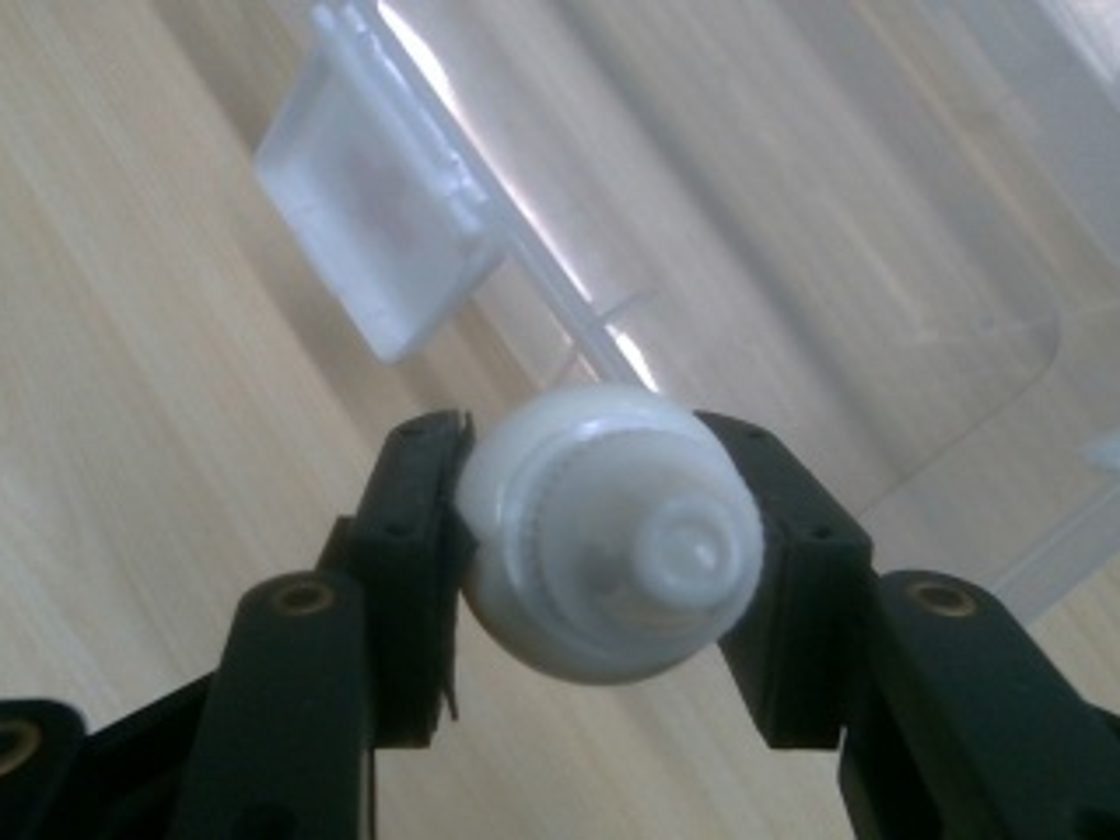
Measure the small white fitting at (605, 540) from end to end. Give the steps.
Real size ~ 3.0 cm
Endpoints: (524, 406), (676, 658)
Apparent size = sqrt((676 - 524)**2 + (658 - 406)**2) = 294 px
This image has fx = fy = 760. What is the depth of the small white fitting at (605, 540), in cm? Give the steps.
Depth = focal length * real size / apparent size = 760 * 3.0 / 294 = 7.8 cm
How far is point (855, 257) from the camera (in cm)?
27.3
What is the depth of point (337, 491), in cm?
24.8
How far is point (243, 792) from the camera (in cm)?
4.8
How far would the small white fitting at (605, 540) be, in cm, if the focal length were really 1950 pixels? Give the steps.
Depth = focal length * real size / apparent size = 1950 * 3.0 / 294 = 19.9 cm
